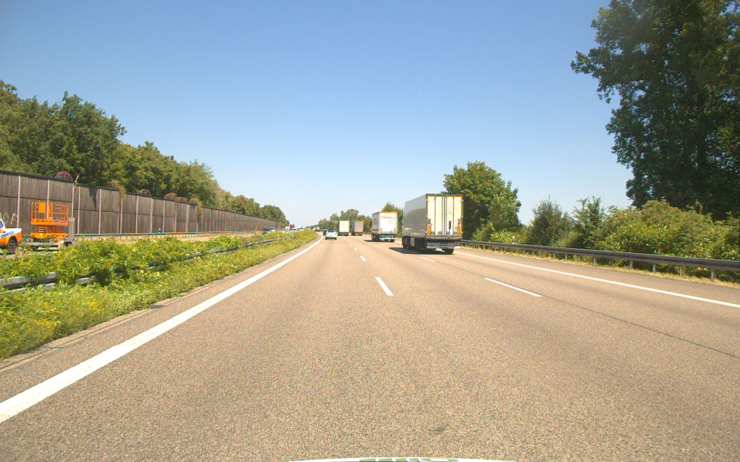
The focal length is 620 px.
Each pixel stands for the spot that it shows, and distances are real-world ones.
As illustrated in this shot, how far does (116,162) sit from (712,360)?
76282mm

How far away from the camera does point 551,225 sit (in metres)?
45.3

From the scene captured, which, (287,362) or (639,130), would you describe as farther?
(639,130)

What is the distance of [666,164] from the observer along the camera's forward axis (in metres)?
54.6

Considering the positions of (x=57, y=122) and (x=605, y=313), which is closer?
(x=605, y=313)

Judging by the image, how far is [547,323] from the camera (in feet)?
34.6

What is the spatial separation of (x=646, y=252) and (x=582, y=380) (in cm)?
2068

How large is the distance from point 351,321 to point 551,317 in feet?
11.9

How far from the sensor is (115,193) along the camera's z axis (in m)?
68.4

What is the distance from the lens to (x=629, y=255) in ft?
87.8

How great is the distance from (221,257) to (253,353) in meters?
16.1

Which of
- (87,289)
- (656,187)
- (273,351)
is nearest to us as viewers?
(273,351)

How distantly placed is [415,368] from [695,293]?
11.6 metres

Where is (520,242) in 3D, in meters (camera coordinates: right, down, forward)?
(11.19, 1.10, 48.09)

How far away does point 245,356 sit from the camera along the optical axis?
7.60m

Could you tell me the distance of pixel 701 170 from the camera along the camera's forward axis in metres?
52.9

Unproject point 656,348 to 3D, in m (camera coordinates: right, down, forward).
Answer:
(3.78, 1.56, 8.39)

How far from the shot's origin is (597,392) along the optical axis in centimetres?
600

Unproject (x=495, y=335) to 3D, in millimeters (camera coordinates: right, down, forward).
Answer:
(1777, 1543, 9280)

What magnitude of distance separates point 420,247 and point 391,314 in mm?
35361

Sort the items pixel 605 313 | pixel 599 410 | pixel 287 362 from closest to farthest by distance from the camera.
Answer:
pixel 599 410
pixel 287 362
pixel 605 313

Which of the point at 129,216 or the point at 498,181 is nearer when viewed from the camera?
the point at 498,181

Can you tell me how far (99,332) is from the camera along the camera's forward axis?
30.6ft
